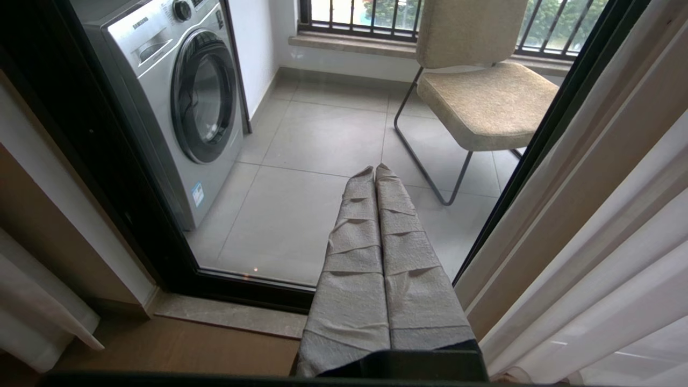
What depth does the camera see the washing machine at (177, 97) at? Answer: 92.5 cm
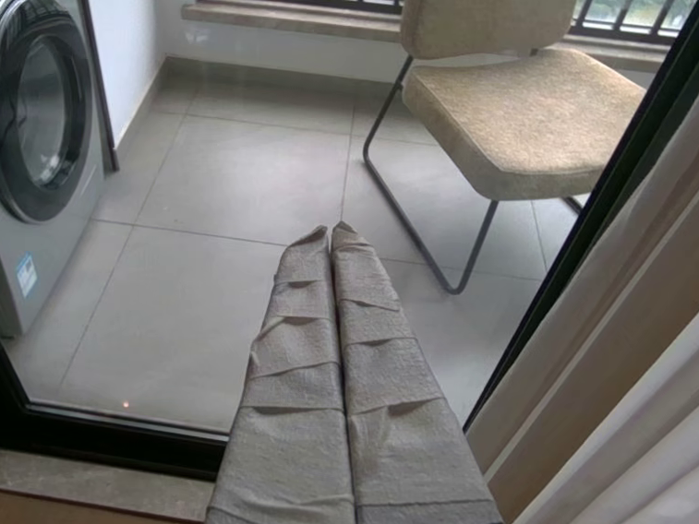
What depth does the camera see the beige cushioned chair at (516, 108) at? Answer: 131.4 cm
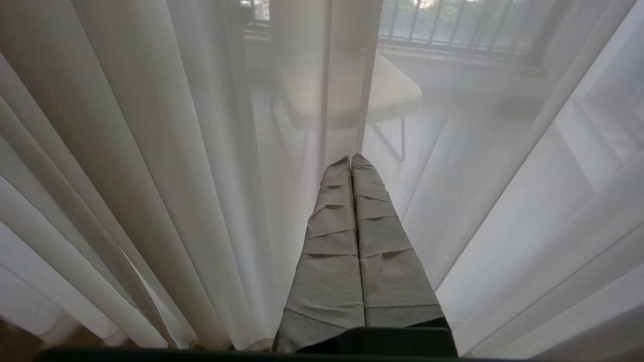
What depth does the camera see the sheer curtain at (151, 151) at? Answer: 45.1 cm
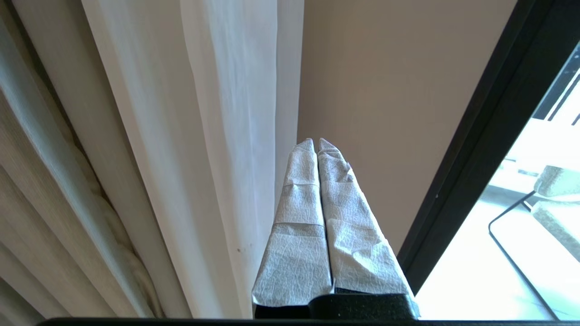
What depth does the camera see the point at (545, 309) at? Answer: 135.4 cm
